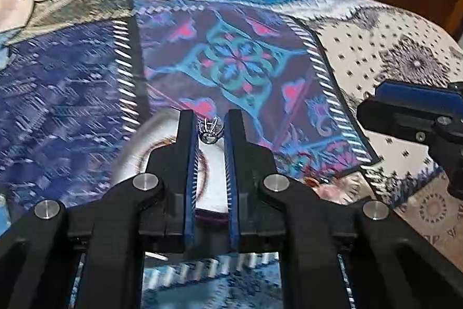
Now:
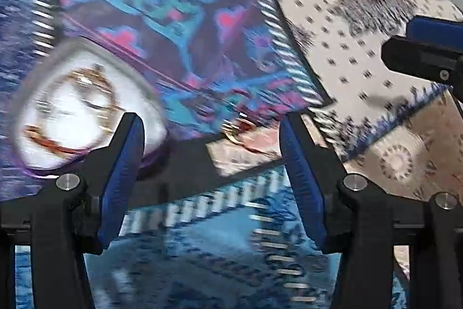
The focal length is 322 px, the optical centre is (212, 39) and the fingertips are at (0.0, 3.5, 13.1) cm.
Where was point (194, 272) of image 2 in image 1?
[273, 303]
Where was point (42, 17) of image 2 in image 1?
[125, 85]
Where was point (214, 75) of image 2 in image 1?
[283, 140]
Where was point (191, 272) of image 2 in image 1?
[270, 303]
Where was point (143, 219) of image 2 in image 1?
[231, 262]
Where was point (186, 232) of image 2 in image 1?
[266, 272]
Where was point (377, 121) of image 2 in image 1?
[417, 174]
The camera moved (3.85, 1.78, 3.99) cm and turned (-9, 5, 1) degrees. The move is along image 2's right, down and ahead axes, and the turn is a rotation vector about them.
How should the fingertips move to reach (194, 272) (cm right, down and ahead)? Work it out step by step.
In image 1: (273, 303)
Lens distortion: too large to triangulate
Estimated depth ≈ 14.5 cm
Right of the camera ≈ -1.0 cm
Down from the camera ≈ 13.0 cm
Offset = (right, down, depth) − fingertips = (-1.0, 13.0, 14.5) − (0.0, 3.5, 13.1) = (-1.0, 9.5, 1.4) cm
Is that point where the fingertips would close? no
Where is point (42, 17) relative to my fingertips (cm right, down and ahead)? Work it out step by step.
In image 1: (125, 85)
Lens distortion: too large to triangulate
Estimated depth ≈ 24.5 cm
Right of the camera ≈ -14.5 cm
Down from the camera ≈ -1.9 cm
Offset = (right, down, depth) − fingertips = (-14.5, -1.9, 24.5) − (0.0, 3.5, 13.1) = (-14.5, -5.4, 11.4) cm
Is that point where the fingertips would close? no
